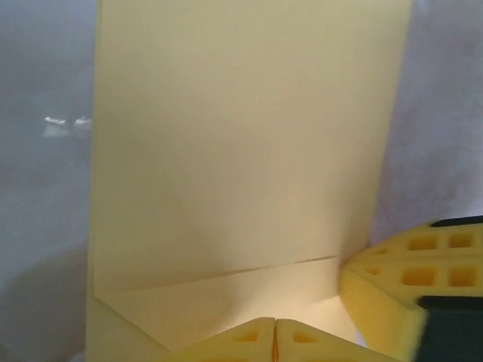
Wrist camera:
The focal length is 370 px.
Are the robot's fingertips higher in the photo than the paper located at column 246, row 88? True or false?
False.
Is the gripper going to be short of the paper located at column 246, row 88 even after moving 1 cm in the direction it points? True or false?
true
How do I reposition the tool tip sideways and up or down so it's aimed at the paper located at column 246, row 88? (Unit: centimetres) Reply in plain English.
I'd say 0.8 cm to the left and 5.8 cm up.
